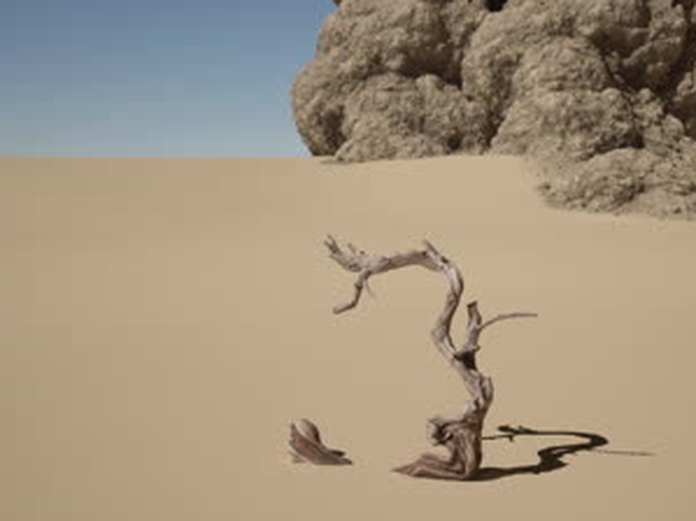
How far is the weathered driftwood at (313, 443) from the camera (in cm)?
392.0
